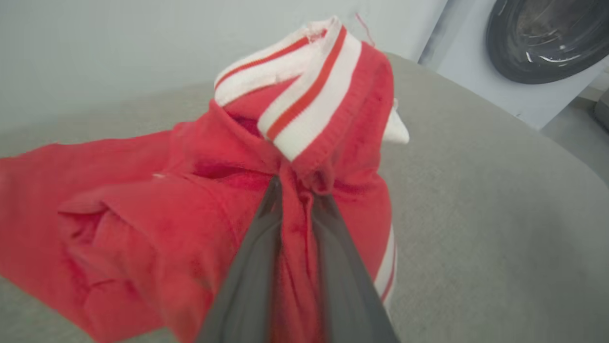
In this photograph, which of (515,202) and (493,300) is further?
(515,202)

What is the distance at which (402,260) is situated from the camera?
0.594ft

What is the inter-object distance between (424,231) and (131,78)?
19.70 inches

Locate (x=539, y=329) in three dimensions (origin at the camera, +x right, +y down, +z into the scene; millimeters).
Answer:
(180, 121, 171)

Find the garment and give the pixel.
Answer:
(156, 212)

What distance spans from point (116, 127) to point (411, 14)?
0.86 metres

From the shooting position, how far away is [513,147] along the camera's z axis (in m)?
0.33

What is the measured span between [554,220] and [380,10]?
64.7 cm

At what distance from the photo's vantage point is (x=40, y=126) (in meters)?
0.23

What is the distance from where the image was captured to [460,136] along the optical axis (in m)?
0.33

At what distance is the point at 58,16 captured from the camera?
30.0cm

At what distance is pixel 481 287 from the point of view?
18.1 centimetres

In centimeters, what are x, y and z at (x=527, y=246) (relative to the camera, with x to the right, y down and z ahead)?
(21.3, 7.2, 22.0)

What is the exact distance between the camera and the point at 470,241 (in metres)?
0.21

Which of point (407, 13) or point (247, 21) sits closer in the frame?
point (247, 21)

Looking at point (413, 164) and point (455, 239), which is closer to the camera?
point (455, 239)

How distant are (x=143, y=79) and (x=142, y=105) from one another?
19.2cm

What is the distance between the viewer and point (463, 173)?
26.9 centimetres
